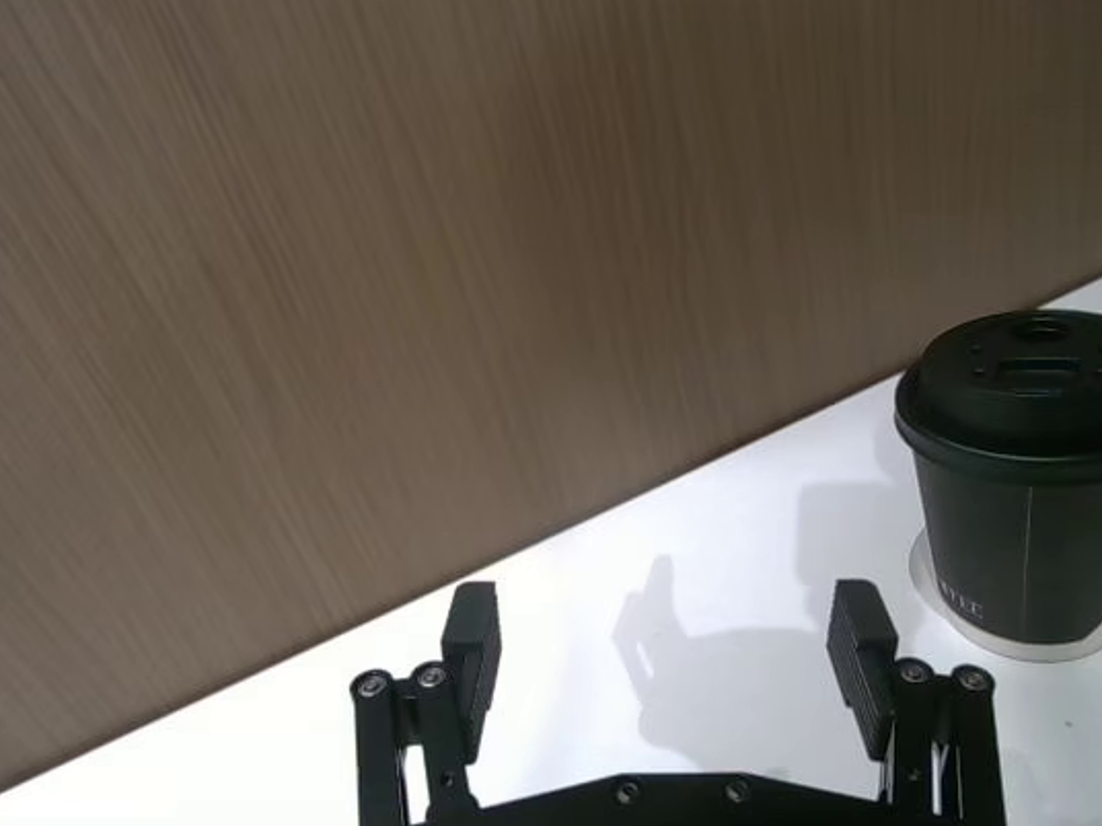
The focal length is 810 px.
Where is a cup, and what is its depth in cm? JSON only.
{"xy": [1041, 481], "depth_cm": 23.1}
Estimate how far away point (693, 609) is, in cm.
33.9
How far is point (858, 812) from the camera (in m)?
0.122
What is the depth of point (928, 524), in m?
0.286
